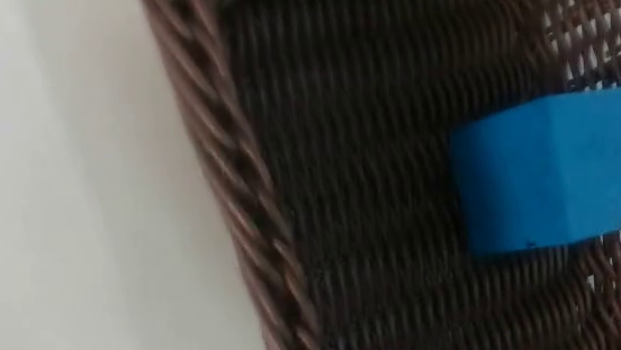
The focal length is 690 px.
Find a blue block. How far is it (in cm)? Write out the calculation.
Location: (550, 172)
Endpoints: (543, 97), (575, 243)
Span in pixels = √((575 − 543)² + (243 − 97)²) = 149 px
Real span ≈ 4.9 cm
Depth = focal length × real span / span in pixels = 690 × 4.9 / 149 = 22.7 cm
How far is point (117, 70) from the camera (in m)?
0.234
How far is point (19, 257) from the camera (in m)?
0.219
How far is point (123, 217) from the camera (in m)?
0.233
